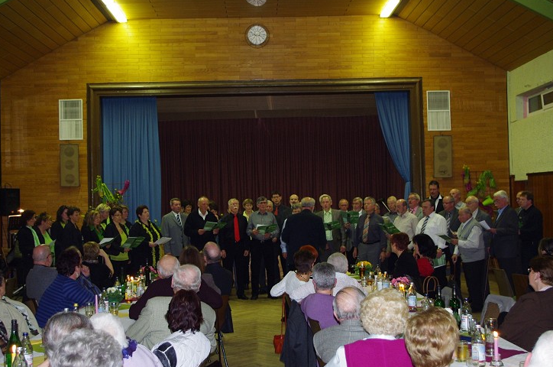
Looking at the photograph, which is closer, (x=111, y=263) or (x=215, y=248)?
(x=215, y=248)

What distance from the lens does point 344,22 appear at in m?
12.8

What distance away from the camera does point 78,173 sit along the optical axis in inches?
495

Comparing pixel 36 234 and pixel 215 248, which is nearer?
pixel 215 248

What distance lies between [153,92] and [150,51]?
82cm

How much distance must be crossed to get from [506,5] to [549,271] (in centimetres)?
689

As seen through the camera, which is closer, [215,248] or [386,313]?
[386,313]

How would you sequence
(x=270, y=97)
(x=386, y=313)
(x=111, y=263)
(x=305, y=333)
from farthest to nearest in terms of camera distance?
(x=270, y=97) → (x=111, y=263) → (x=305, y=333) → (x=386, y=313)

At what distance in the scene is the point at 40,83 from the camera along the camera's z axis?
12693 mm

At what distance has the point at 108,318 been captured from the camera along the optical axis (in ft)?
10.1

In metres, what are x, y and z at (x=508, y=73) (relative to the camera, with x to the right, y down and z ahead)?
(4.58, -2.18, 12.76)

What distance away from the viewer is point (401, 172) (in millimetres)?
13098

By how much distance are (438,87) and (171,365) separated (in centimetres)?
1042

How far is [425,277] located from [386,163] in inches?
494

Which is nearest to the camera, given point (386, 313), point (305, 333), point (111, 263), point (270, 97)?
point (386, 313)

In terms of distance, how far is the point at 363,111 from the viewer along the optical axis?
19238 mm

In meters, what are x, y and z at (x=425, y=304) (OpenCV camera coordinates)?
(1.19, 0.96, 5.16)

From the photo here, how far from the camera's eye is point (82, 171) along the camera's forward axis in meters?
12.6

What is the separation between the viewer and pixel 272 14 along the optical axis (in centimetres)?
1259

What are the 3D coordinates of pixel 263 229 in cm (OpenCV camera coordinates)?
(-21, 76, 1060)

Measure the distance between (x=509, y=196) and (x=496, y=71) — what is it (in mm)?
2493

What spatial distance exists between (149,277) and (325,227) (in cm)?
439

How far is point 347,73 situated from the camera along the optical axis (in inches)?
502
